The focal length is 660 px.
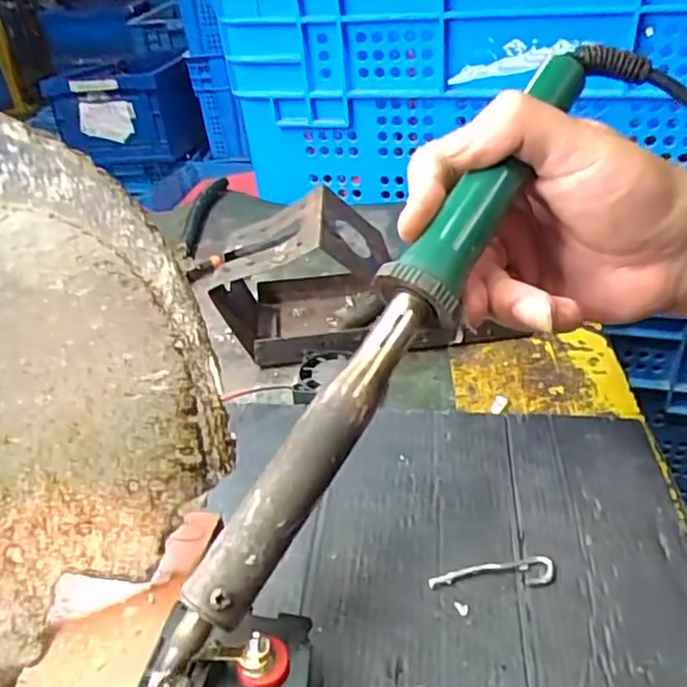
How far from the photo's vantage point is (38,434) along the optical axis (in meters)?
0.223

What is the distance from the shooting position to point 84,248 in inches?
6.87

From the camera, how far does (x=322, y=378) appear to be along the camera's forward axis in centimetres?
35.6

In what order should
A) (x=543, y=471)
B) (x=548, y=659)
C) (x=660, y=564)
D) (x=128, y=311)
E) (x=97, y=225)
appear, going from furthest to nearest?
(x=543, y=471) → (x=660, y=564) → (x=548, y=659) → (x=128, y=311) → (x=97, y=225)

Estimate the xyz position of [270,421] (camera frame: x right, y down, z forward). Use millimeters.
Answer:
(-37, 40, 338)

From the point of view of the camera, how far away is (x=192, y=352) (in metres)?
0.226

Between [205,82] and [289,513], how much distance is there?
183.8cm

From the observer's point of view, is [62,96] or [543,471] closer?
[543,471]

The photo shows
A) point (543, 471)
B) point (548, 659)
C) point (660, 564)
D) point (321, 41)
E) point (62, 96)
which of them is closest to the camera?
point (548, 659)

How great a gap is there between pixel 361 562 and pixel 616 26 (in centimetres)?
47.4

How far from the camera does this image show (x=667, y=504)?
272 millimetres

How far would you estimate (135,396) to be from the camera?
0.744ft

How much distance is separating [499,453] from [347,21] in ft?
1.402

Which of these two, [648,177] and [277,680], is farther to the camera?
[648,177]

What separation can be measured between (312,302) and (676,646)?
0.279 metres

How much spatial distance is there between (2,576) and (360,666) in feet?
0.411

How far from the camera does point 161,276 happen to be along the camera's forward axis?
8.11 inches

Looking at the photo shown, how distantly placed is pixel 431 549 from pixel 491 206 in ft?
0.447

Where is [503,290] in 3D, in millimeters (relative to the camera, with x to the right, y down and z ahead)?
(60, -20, 246)

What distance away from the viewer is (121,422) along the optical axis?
0.230 metres

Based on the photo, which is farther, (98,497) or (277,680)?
(98,497)

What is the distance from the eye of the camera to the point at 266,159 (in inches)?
26.43

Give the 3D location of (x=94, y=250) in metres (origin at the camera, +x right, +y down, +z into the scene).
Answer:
(-0.066, -0.025, 0.176)
